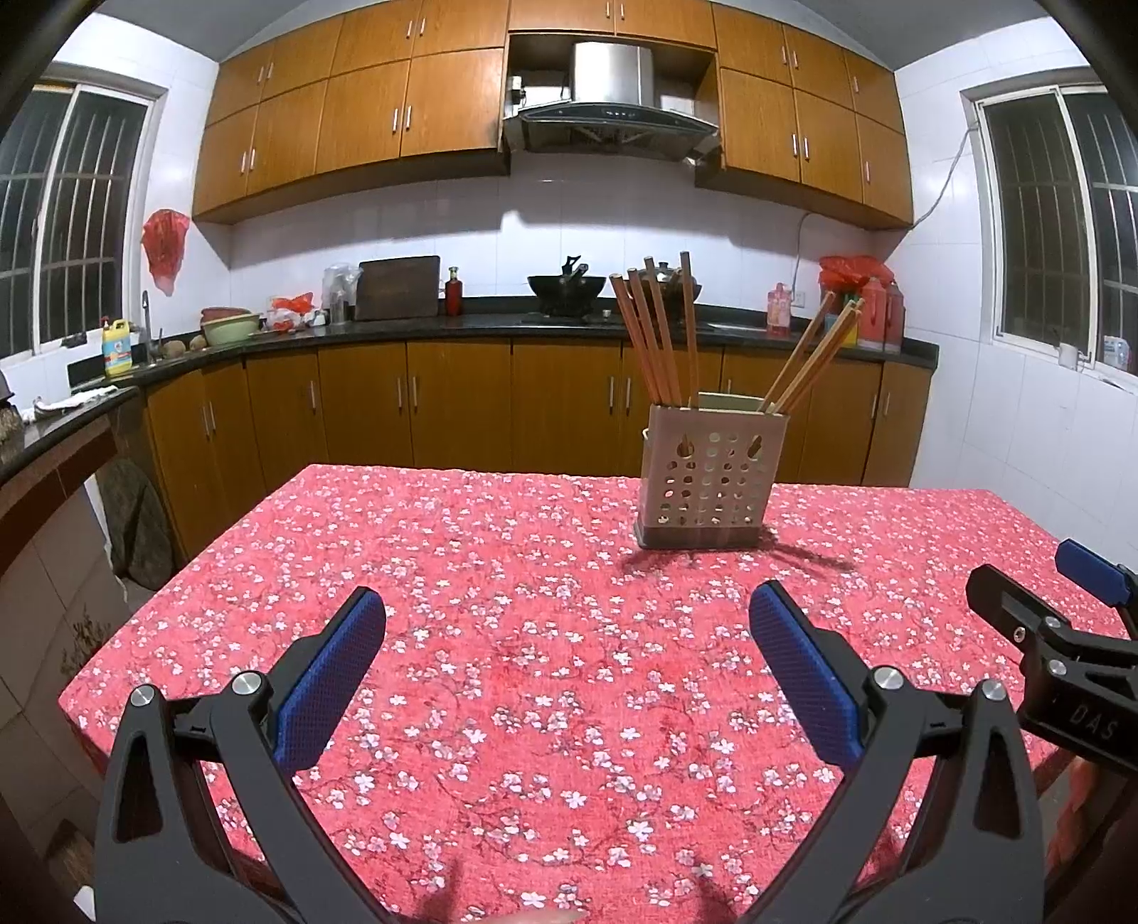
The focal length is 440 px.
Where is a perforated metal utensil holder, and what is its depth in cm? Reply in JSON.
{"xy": [709, 466], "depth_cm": 39.3}
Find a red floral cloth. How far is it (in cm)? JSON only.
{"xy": [567, 723], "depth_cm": 23.0}
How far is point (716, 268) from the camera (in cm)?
191.8
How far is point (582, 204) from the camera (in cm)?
180.8
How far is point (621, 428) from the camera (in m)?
1.60
